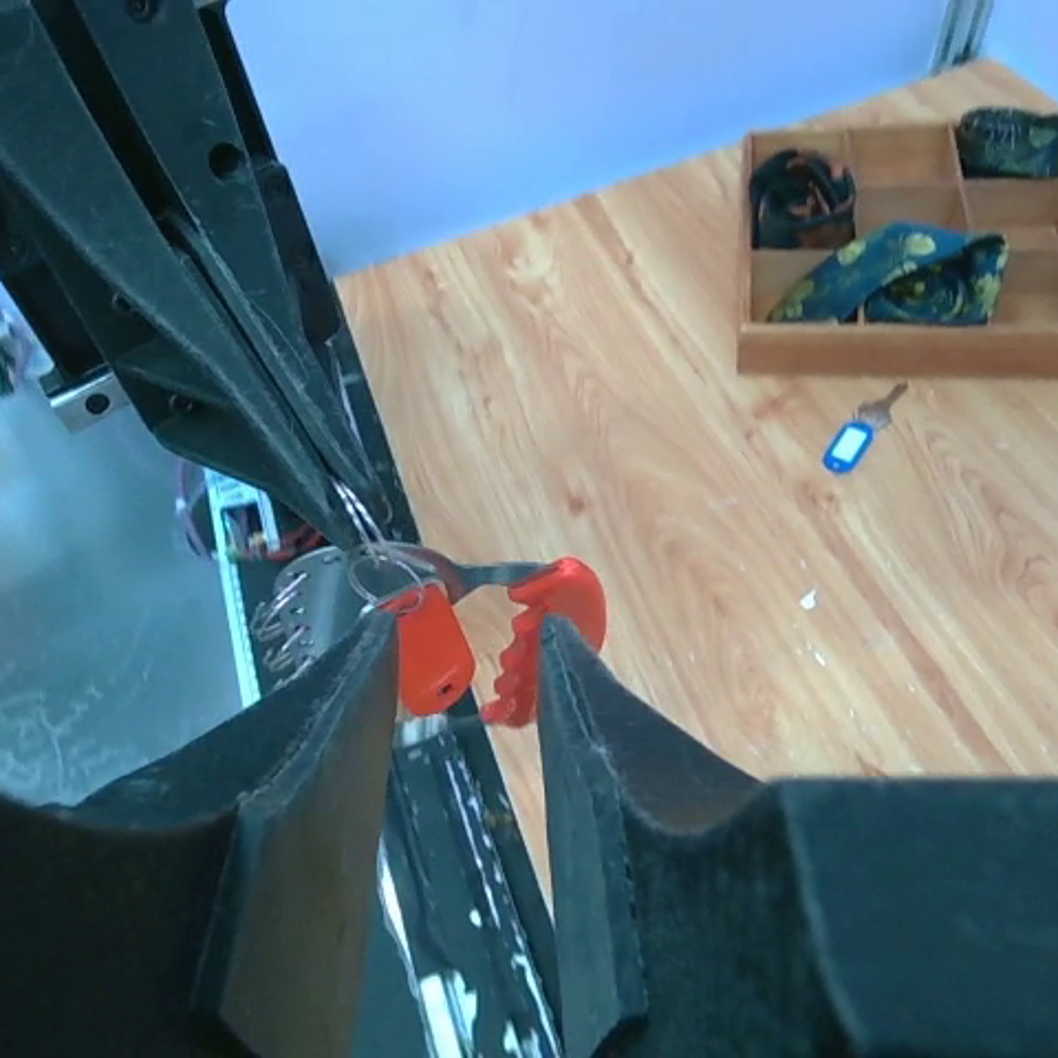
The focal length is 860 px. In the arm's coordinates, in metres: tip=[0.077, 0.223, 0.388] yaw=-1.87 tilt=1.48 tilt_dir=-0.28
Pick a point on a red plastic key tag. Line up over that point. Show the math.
Red plastic key tag: pixel (433, 649)
Where the gripper would land: (588, 967)
Error right in the picture ≈ -0.015 m
Error up in the picture ≈ 0.017 m
Picture right, in the arm's axes = (cos(yaw), sin(yaw)) = (cos(-1.87), sin(-1.87)) = (-0.295, -0.956)
Picture up, in the arm's axes = (-sin(yaw), cos(yaw)) = (0.956, -0.295)
Move = error right × picture right + error up × picture up = -0.015 × (-0.295, -0.956) + 0.017 × (0.956, -0.295) = (0.021, 0.009) m
New position = tip + move = (0.077, 0.223) + (0.021, 0.009) = (0.098, 0.232) m
Length of the move = √(0.021² + 0.009²) = 0.023 m
Lined up before the move (within 0.02 m)? 0.023 ≥ 0.02, so no
